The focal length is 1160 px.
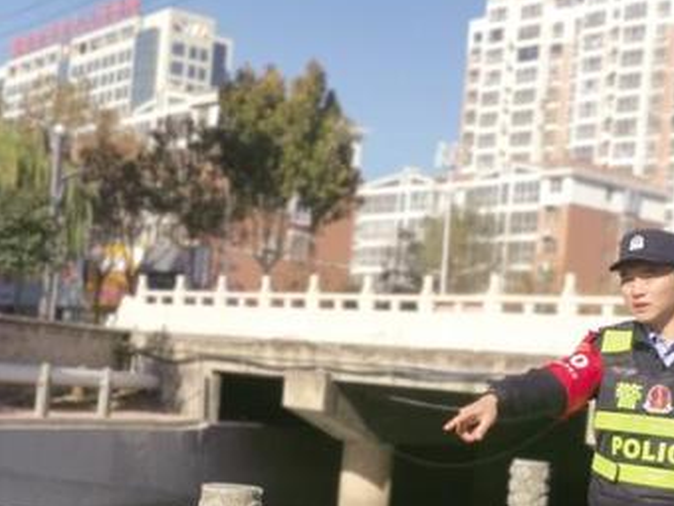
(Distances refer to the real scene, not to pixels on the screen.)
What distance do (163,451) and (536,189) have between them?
57.1m

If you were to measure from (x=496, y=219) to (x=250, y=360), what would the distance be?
47286 mm

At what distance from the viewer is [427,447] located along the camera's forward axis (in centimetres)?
2583

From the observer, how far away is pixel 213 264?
2399 inches

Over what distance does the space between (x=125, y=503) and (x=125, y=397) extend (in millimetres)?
4841

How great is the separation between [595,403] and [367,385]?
61.6ft

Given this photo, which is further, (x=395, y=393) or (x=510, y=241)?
(x=510, y=241)

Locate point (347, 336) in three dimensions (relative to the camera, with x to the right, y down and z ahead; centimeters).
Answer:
(21, 160, 2209)

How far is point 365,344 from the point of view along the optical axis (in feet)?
70.8

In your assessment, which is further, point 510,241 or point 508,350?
point 510,241

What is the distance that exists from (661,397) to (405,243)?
221 ft

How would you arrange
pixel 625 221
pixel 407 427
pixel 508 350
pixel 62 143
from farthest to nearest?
1. pixel 625 221
2. pixel 62 143
3. pixel 407 427
4. pixel 508 350

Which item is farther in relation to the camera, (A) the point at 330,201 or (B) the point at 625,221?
(B) the point at 625,221

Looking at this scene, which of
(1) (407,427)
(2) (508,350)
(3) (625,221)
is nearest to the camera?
(2) (508,350)

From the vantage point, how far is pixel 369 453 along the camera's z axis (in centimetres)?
2238

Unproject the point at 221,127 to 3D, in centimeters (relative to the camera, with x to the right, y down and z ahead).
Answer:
(-360, -385, 3673)

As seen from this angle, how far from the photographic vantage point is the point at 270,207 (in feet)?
122

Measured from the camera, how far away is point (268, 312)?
23.6 metres

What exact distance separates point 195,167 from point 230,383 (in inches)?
602

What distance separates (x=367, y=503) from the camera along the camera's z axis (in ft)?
72.9

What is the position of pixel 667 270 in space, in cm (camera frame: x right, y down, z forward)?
(96, 5, 337)

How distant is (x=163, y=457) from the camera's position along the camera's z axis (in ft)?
68.9

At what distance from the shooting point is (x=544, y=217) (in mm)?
74300
